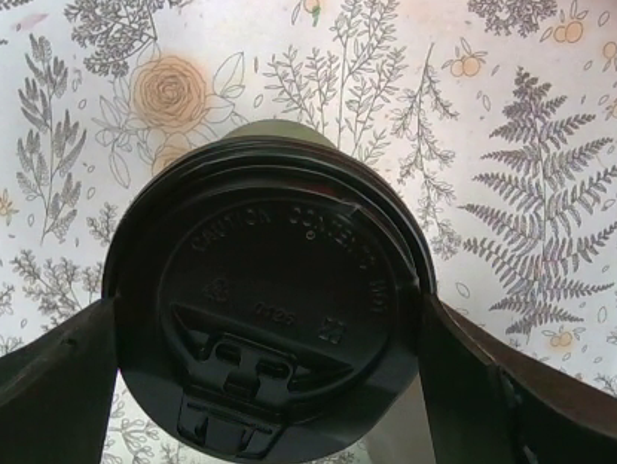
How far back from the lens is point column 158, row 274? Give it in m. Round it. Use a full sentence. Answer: The camera is separated from point column 158, row 274 by 0.14 m.
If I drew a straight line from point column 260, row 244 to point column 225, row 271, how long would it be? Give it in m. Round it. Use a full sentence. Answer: Point column 260, row 244 and point column 225, row 271 are 0.01 m apart.
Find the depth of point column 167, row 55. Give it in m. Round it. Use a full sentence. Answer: Point column 167, row 55 lies at roughly 0.31 m from the camera.
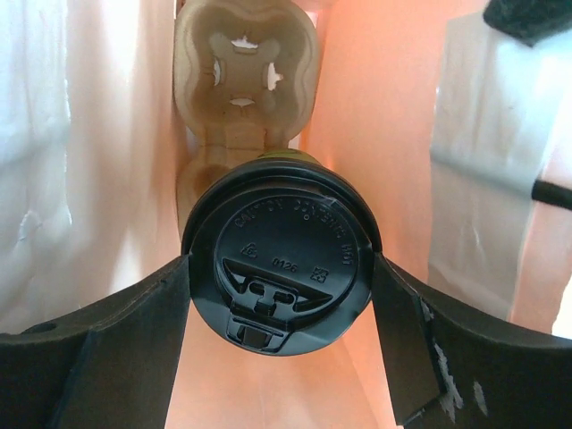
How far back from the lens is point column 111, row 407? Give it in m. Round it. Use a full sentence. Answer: The camera is separated from point column 111, row 407 by 0.08 m.
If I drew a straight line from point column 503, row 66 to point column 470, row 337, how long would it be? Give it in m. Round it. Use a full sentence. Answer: Point column 503, row 66 and point column 470, row 337 are 0.06 m apart.
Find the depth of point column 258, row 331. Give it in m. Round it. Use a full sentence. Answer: Point column 258, row 331 lies at roughly 0.15 m from the camera.
